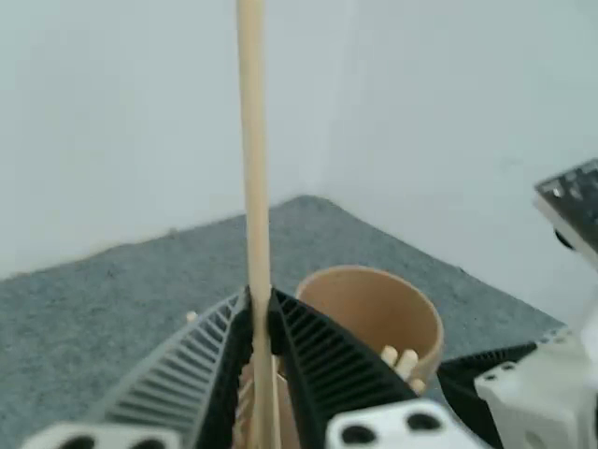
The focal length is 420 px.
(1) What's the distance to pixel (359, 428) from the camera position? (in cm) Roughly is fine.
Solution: Its depth is about 7 centimeters.
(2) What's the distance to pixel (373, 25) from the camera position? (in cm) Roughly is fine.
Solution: Its depth is about 65 centimeters.
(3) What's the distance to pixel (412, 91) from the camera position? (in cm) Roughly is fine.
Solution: Its depth is about 65 centimeters.
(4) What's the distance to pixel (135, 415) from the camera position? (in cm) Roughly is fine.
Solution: Its depth is about 8 centimeters.
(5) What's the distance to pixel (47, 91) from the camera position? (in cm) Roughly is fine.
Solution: Its depth is about 42 centimeters.
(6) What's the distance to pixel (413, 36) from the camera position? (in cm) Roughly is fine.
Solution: Its depth is about 62 centimeters.
